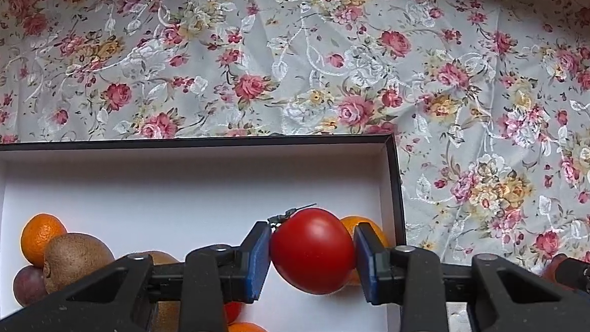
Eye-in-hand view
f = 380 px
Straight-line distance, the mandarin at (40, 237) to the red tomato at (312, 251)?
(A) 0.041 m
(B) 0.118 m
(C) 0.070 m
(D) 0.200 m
(D)

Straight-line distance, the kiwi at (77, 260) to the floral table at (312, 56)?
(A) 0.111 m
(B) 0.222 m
(B)

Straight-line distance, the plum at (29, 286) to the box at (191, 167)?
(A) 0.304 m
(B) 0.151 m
(B)

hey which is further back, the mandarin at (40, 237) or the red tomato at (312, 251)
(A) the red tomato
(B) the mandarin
(B)

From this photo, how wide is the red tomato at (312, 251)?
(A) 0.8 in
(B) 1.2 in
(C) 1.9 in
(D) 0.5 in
(B)

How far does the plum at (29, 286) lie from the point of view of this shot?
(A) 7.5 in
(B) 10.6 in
(A)

